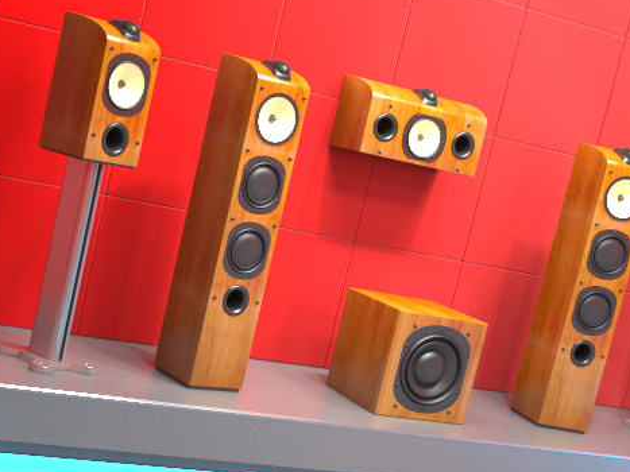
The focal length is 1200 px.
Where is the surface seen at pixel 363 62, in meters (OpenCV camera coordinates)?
(0.17, -0.63, 4.42)

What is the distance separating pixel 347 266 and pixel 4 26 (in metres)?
1.56

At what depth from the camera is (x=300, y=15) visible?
4.27 m

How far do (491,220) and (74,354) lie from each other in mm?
1829

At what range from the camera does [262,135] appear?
3670 millimetres

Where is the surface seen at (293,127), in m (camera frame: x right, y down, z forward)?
(-0.07, -0.34, 3.74)

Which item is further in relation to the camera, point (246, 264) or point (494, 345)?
point (494, 345)

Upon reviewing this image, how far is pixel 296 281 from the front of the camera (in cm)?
445

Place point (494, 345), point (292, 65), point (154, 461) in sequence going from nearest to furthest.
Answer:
1. point (154, 461)
2. point (292, 65)
3. point (494, 345)

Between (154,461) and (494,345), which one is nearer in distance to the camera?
(154,461)

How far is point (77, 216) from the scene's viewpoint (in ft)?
11.5

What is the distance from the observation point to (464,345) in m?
4.09

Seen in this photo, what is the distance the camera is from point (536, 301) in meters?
4.98

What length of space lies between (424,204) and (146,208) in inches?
44.4

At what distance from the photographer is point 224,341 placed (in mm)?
3744

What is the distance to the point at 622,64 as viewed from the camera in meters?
4.96

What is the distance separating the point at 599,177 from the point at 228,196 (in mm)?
1471

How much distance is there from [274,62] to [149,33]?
57cm

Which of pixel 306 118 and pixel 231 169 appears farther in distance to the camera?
pixel 306 118

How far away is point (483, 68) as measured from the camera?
466 centimetres

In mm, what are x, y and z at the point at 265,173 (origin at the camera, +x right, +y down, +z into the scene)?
(-155, -193, 3701)

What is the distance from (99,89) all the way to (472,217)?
6.17ft

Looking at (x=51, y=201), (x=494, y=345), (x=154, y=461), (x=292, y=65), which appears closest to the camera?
(x=154, y=461)
